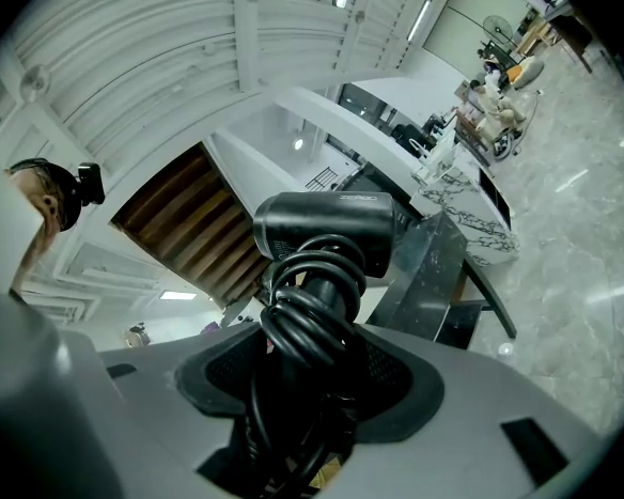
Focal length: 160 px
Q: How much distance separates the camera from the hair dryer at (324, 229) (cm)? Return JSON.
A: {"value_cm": 12.0}
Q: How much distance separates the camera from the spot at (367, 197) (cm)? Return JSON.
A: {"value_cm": 12.2}
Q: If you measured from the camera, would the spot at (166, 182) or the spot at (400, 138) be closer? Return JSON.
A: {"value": "spot at (166, 182)"}
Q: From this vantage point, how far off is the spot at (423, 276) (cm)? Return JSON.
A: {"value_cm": 37.3}
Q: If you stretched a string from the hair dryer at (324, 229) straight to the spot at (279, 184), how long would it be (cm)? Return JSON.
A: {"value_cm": 129.4}
